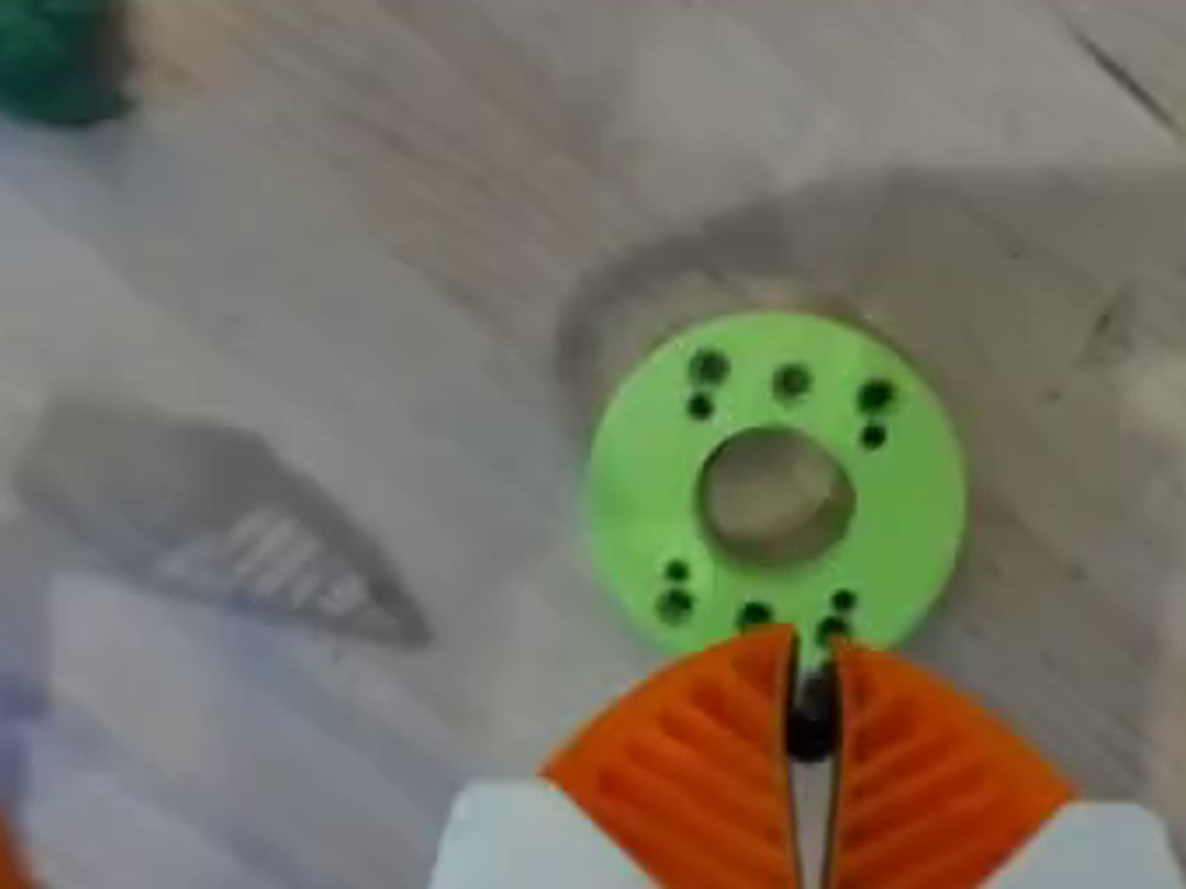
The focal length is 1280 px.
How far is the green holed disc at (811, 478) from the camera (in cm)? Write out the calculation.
Actual size ≈ 8.8 cm
Edge pixels: (589, 483), (963, 476)
Size in pixels = √((963 − 589)² + (483 − 476)²) = 374 px
Depth = focal length × actual size / size in pixels = 1280 × 8.8 / 374 = 30.1 cm
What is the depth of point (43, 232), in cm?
30.2
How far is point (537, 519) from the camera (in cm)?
32.3
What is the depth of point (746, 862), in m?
0.157
